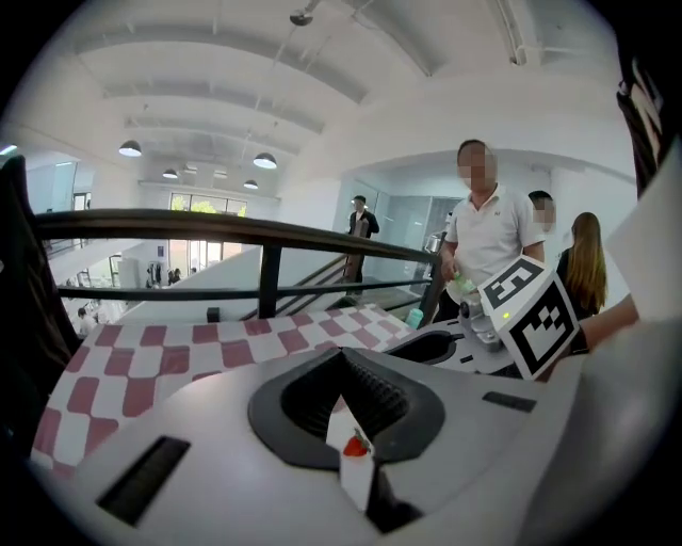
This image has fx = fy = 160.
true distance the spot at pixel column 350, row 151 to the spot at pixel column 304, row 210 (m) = 2.3
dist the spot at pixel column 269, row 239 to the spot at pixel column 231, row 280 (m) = 1.6
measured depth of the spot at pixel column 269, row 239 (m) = 0.5
